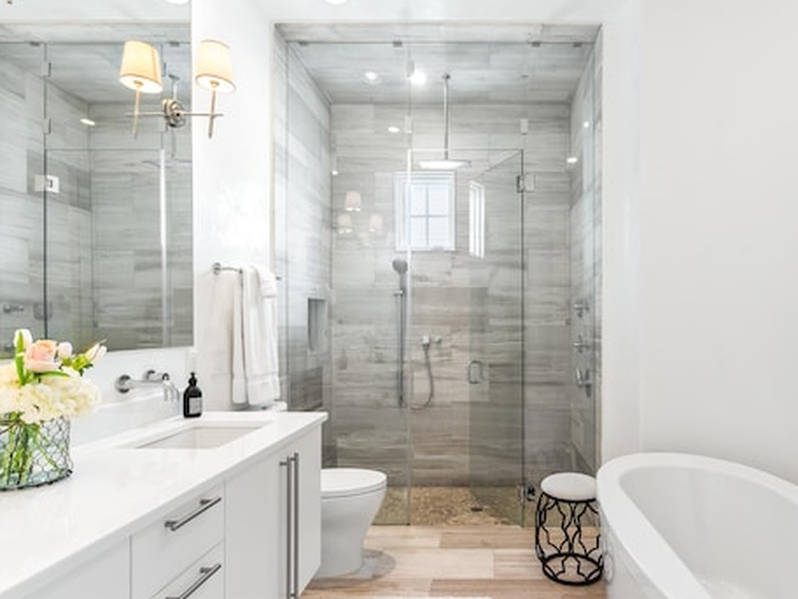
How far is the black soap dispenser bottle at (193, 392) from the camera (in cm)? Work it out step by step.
Opposite edges: (192, 372), (192, 418)
Real span ≈ 16.8 cm
Apparent span = 418 − 372 = 46 px
Focal length ≈ 510 px
Distance = focal length × real span / apparent span = 510 × 16.8 / 46 = 186.3 cm
